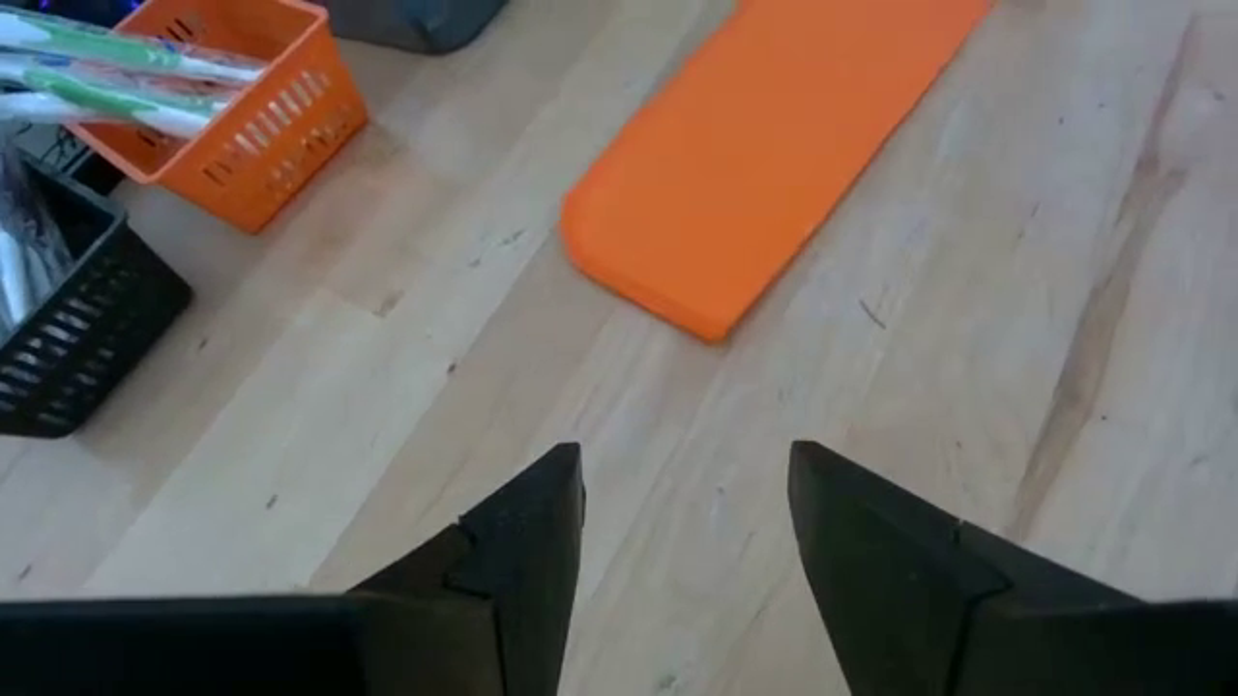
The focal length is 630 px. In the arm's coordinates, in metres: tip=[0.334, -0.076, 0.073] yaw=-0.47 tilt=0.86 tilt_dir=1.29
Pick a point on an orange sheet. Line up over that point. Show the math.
Orange sheet: at (707, 194)
Spot straight below the gripper: (723, 553)
Error right in the picture ≈ 0.005 m (as if seen from straight overhead; perspective puts the point's pixel left of the landing spot)
Error up in the picture ≈ 0.135 m
Picture right, in the arm's axes = (cos(yaw), sin(yaw)) = (cos(-0.47), sin(-0.47)) = (0.892, -0.453)
Picture up, in the arm's axes = (-sin(yaw), cos(yaw)) = (0.453, 0.892)
Move = error right × picture right + error up × picture up = 0.005 × (0.892, -0.453) + 0.135 × (0.453, 0.892) = (0.066, 0.118) m
Goal = tip + move = (0.334, -0.076) + (0.066, 0.118) = (0.400, 0.042) m
Distance to move = √(0.066² + 0.118²) = 0.135 m
Lined up already (within 0.02 m)? 0.135 ≥ 0.02, so no
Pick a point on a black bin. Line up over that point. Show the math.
Black bin: at (88, 335)
Spot straight below the gripper: (723, 553)
Error right in the picture ≈ -0.262 m
Error up in the picture ≈ 0.099 m
Picture right, in the arm's axes = (cos(yaw), sin(yaw)) = (cos(-0.47), sin(-0.47)) = (0.892, -0.453)
Picture up, in the arm's axes = (-sin(yaw), cos(yaw)) = (0.453, 0.892)
Move = error right × picture right + error up × picture up = -0.262 × (0.892, -0.453) + 0.099 × (0.453, 0.892) = (-0.189, 0.207) m
Goal = tip + move = (0.334, -0.076) + (-0.189, 0.207) = (0.145, 0.131) m
Distance to move = √((-0.189)² + 0.207²) = 0.280 m
Lined up already (within 0.02 m)? 0.280 ≥ 0.02, so no
